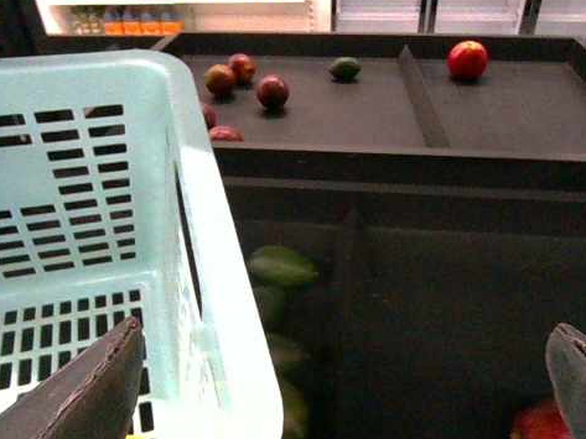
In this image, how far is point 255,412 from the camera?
166 mm

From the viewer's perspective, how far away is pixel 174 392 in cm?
35.5

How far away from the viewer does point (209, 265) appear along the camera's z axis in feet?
0.690

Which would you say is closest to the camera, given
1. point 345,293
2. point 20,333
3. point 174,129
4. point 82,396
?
point 82,396

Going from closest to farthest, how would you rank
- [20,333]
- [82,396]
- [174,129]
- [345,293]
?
[82,396], [174,129], [20,333], [345,293]

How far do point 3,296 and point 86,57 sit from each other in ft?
0.697

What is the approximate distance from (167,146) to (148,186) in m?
0.051

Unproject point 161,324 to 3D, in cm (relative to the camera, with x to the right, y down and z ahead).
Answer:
(-10.3, 8.3, 38.9)

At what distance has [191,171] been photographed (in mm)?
252

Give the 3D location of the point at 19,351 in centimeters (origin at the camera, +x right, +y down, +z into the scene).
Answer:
(-20.8, 10.1, 37.5)

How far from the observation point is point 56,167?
1.131 feet

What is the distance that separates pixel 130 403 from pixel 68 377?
1.8 centimetres

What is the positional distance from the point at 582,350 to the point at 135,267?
0.380m

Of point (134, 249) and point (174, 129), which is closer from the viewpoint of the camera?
point (174, 129)

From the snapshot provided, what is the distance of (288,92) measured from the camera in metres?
1.094

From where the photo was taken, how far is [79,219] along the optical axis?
0.377 meters

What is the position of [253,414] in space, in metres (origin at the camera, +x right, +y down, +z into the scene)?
(-0.013, 0.066, 0.165)

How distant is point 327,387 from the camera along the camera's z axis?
51.0cm

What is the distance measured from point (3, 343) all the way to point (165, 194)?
0.565 ft

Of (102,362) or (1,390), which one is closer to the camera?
(102,362)

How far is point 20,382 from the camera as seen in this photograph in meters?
0.362

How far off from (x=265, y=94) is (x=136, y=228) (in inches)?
28.95

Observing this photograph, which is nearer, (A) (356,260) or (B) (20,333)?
(B) (20,333)
